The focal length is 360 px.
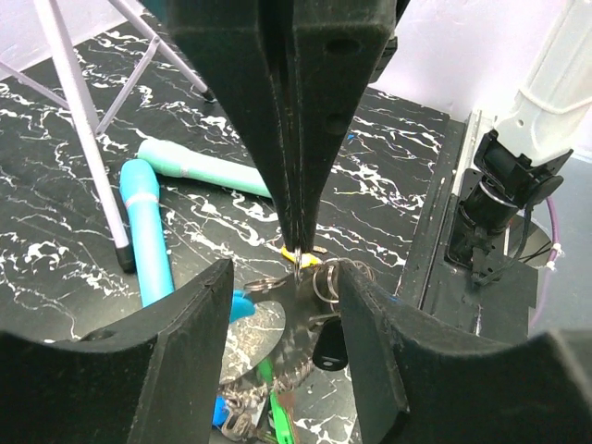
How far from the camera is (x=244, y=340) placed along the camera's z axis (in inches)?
14.42

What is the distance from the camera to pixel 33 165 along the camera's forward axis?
48.4 centimetres

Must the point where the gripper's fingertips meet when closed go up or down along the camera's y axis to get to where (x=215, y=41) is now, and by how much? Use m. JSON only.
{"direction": "up", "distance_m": 0.059}

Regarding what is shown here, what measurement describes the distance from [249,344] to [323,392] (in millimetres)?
85

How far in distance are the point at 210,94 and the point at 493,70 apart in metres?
0.496

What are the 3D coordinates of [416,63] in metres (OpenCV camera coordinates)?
(0.236, -0.299, 0.666)

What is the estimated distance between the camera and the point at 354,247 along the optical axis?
45.6cm

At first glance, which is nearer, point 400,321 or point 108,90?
point 400,321

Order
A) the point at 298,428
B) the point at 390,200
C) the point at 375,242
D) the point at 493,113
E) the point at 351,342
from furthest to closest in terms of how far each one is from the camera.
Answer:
the point at 493,113 → the point at 390,200 → the point at 375,242 → the point at 298,428 → the point at 351,342

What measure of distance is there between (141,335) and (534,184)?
445mm

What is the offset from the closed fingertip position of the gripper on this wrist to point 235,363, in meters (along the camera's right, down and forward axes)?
(-0.050, 0.117, 0.201)

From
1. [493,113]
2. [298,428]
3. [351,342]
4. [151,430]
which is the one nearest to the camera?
[151,430]

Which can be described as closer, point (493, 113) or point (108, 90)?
point (108, 90)

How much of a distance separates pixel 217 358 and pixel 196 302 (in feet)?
0.084

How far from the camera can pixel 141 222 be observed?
402 mm

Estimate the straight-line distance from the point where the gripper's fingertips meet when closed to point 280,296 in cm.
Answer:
4.7

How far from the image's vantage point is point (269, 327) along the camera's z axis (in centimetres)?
37.8

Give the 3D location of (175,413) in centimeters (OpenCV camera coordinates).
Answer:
(-2.3, 3.7, 7.1)

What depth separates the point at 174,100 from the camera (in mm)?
611

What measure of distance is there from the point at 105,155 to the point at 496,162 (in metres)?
0.508

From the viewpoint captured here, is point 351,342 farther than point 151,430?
Yes

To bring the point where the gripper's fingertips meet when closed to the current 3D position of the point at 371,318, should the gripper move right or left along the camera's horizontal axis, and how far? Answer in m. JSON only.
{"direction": "right", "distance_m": 0.022}

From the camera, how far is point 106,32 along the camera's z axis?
28.90 inches

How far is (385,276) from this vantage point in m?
0.434

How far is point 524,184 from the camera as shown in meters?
0.399

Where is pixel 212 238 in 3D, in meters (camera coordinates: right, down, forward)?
(-0.093, 0.016, 0.440)

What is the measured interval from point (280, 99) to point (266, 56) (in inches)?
0.77
